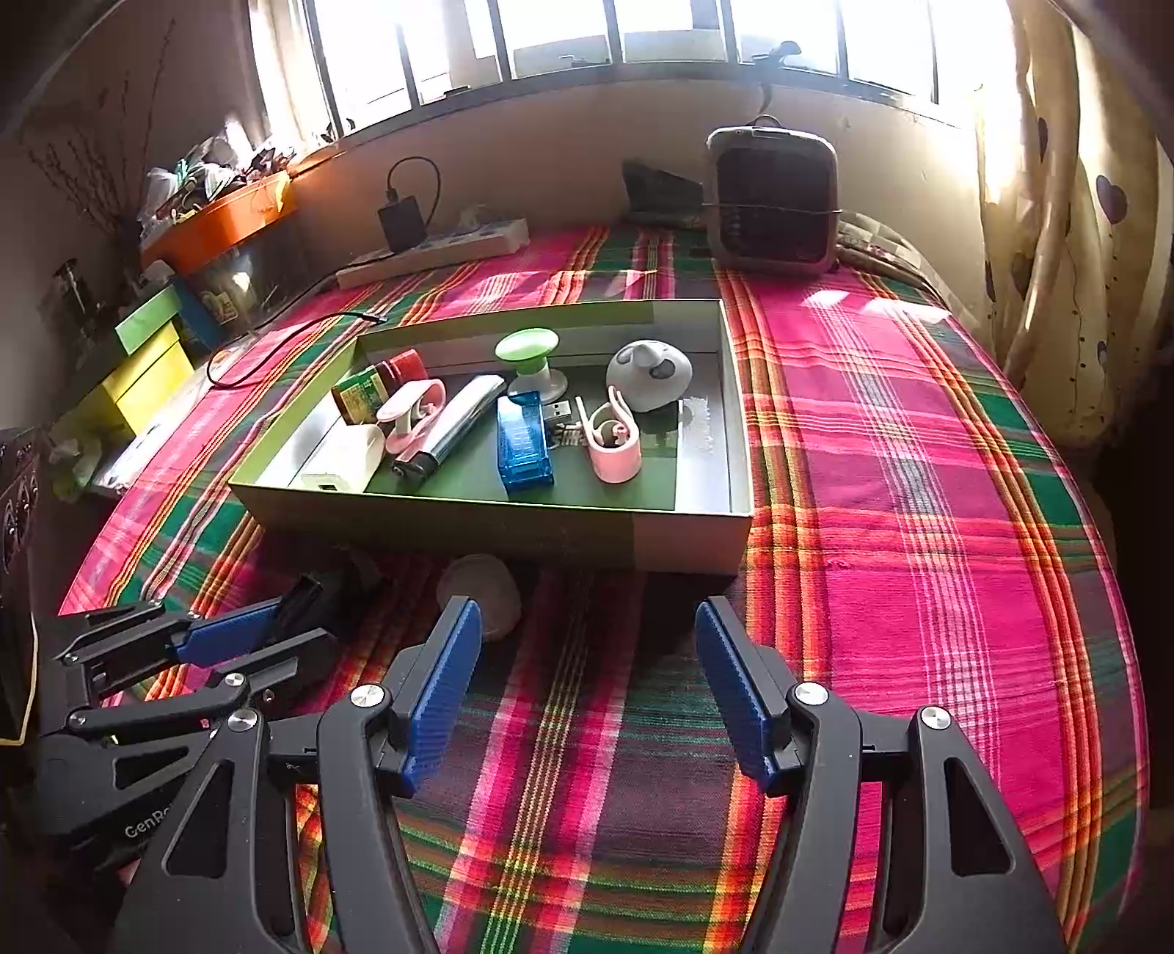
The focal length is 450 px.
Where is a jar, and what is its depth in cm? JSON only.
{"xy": [481, 588], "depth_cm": 14.6}
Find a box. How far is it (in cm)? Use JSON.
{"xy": [514, 529], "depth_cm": 15.4}
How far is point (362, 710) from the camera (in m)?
0.069
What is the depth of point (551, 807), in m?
0.110
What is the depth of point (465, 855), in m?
0.100
